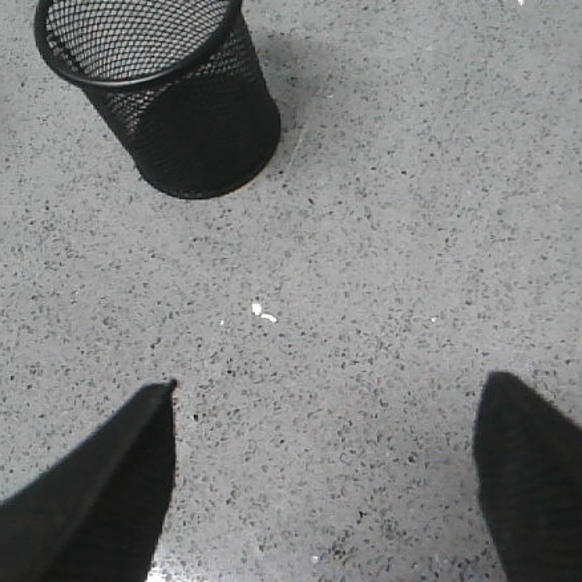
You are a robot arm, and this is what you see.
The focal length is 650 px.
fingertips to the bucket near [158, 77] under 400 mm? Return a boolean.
True

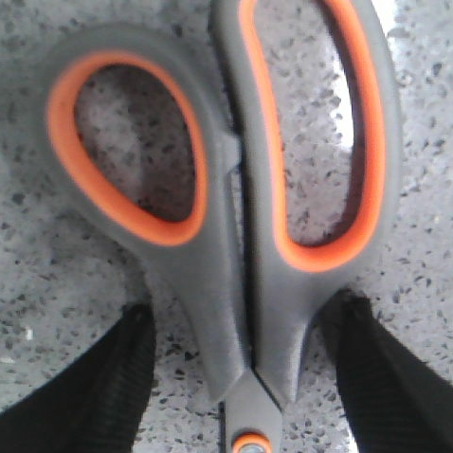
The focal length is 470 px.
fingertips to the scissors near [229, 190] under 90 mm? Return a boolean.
True

